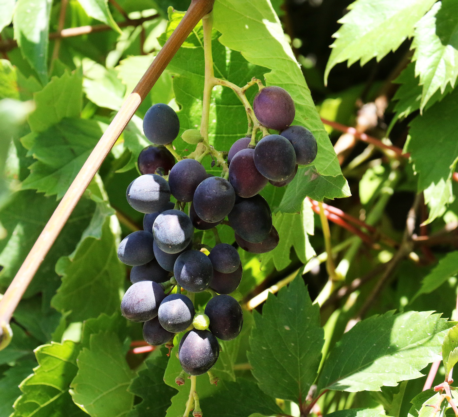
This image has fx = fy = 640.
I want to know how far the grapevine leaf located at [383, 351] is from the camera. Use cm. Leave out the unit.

29.8

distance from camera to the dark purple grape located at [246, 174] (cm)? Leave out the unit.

24.6

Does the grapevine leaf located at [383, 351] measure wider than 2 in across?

no

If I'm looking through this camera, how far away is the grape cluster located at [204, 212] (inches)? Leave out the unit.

9.5

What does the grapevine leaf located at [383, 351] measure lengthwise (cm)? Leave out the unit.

6.8

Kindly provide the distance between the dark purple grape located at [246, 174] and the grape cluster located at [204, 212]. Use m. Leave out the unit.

0.022

